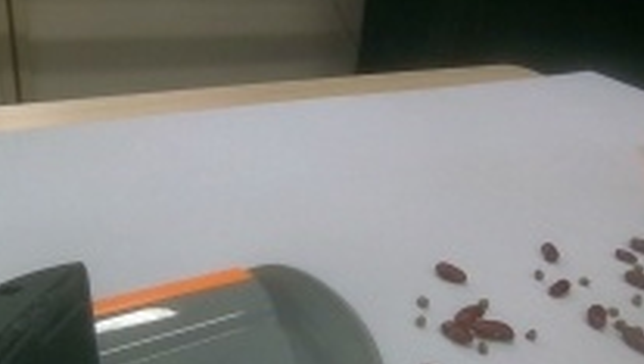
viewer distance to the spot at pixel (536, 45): 54.5 inches
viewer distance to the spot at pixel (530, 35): 55.4 inches
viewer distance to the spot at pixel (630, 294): 12.4 inches
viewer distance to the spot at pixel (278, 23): 68.9 inches
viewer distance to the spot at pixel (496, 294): 11.9 inches
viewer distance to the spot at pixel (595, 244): 14.1 inches
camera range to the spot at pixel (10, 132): 15.9 inches
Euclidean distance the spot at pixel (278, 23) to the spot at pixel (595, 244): 58.2 inches
